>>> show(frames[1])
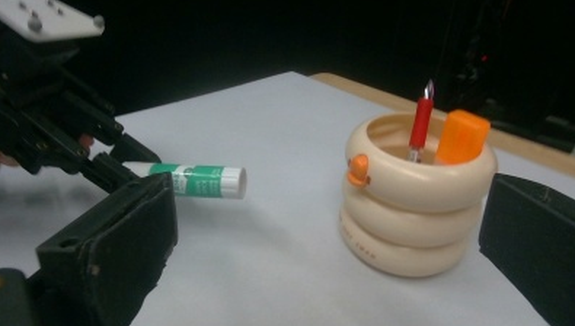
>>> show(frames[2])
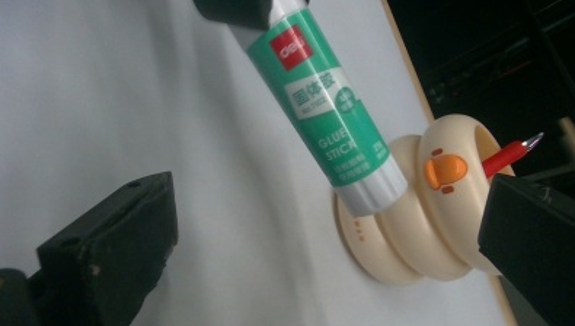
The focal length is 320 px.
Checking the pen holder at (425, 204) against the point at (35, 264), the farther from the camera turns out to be the pen holder at (425, 204).
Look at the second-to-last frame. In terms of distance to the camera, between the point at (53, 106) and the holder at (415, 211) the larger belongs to the point at (53, 106).
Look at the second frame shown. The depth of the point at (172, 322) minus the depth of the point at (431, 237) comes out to -0.047 meters.
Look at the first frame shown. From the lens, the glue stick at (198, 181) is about 0.236 meters away.
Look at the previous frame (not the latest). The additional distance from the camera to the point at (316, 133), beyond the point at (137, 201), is 0.362 meters.
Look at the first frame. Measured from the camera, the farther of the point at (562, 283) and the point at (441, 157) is the point at (441, 157).
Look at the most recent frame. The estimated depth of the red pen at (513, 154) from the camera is 0.209 meters.
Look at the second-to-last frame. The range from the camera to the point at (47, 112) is 0.239 meters.
